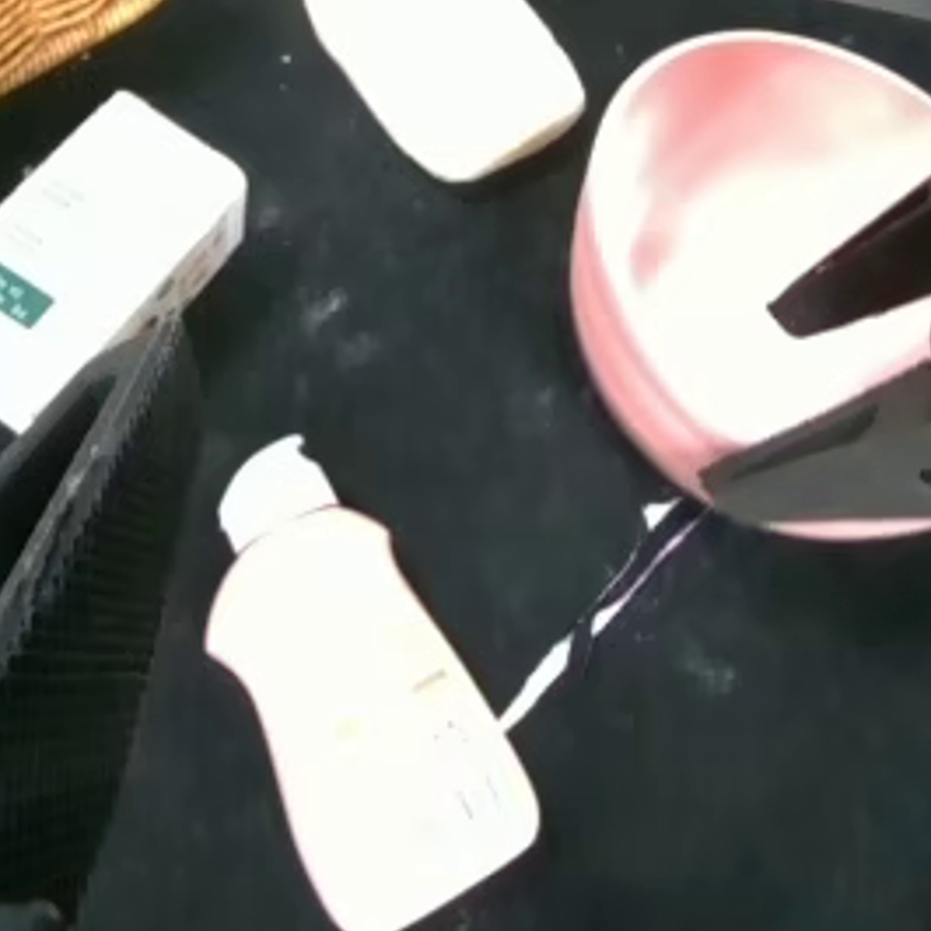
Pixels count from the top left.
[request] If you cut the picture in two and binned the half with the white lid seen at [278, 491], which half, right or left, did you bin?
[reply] Left.
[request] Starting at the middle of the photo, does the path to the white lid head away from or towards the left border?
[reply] Towards.
